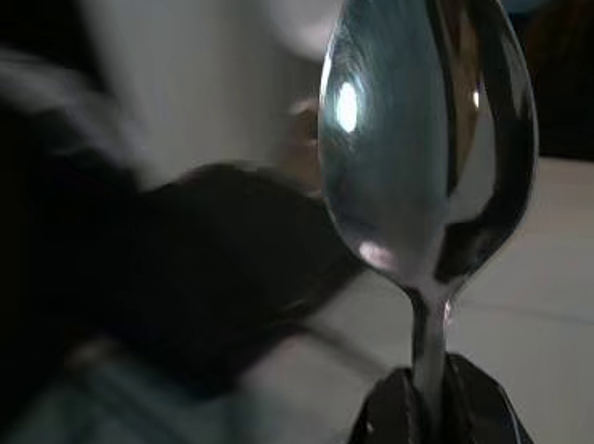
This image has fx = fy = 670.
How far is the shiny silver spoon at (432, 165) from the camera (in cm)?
12.3
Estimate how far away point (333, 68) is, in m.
0.122
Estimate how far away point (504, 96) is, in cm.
11.3
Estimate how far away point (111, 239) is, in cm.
83.6
